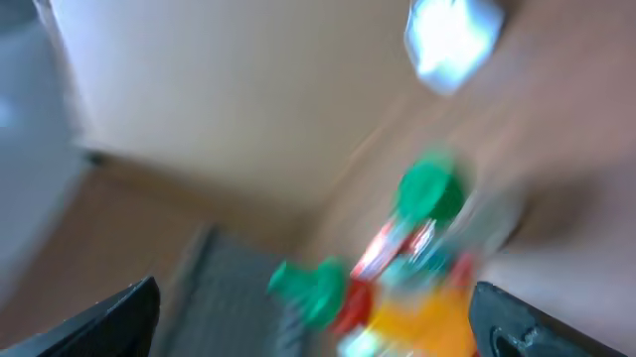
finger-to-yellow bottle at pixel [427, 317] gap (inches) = 5.8
